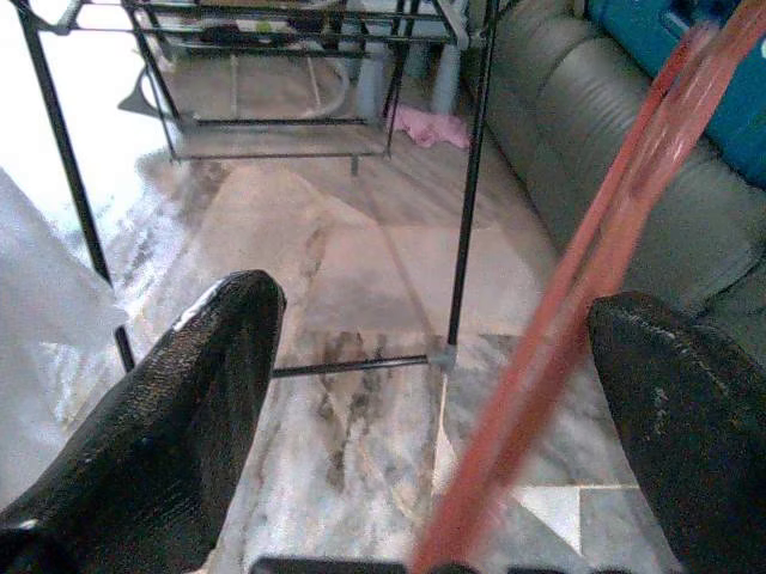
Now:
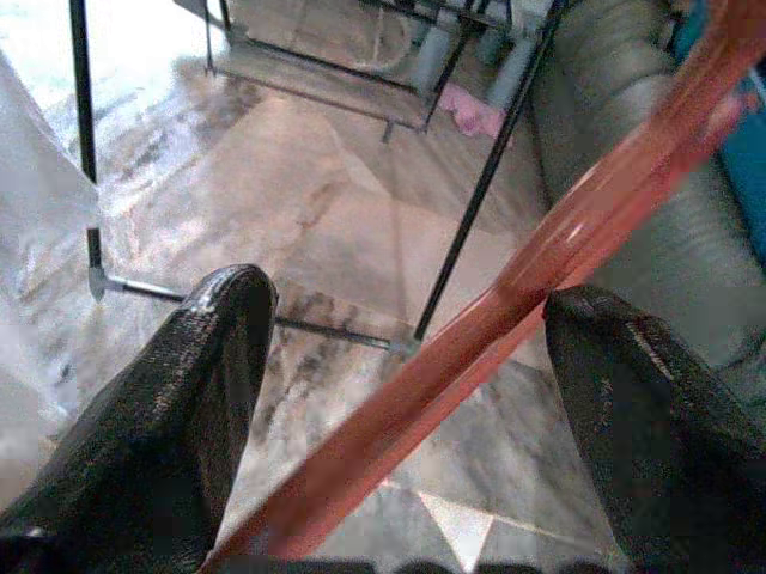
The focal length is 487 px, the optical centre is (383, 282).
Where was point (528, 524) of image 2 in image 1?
[612, 483]
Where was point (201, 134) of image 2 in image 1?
[184, 220]
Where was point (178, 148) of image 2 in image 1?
[168, 240]
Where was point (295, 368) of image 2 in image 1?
[347, 409]
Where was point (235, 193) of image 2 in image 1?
[234, 264]
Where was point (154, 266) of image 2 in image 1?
hidden
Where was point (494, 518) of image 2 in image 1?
[580, 488]
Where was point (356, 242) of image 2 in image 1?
[361, 274]
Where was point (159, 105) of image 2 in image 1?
[136, 206]
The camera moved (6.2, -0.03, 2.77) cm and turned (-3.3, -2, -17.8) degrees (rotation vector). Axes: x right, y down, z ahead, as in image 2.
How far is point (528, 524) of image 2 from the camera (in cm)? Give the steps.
Same point in image 1: (612, 483)
Lens distortion: small
With the camera's turn undone = (612, 483) rotated by (3.3, 2, 17.8) degrees = (559, 516)
Disparity in x = 559 - 528 = 31 px
Pixels from centre = 559 - 383 = 176 px
Depth = (focal length * move right - pixels from centre * move ahead) / disparity = (487 * 6.2 - 176 * 2.77) / 31 = (3019.4 - 487.52) / 31 = 2531.88 / 31 = 81.7 cm
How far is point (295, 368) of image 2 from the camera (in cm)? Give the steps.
Same point in image 1: (347, 409)
Lens distortion: small
With the camera's turn undone = (347, 409) rotated by (3.3, 2, 17.8) degrees = (332, 365)
Disparity in x = 332 - 295 = 37 px
Pixels from centre = 332 - 383 = -51 px
Depth = (focal length * move right - pixels from centre * move ahead) / disparity = (487 * 6.2 - (-51) * 2.77) / 37 = (3019.4 - (-141.27)) / 37 = 3160.67 / 37 = 85.4 cm
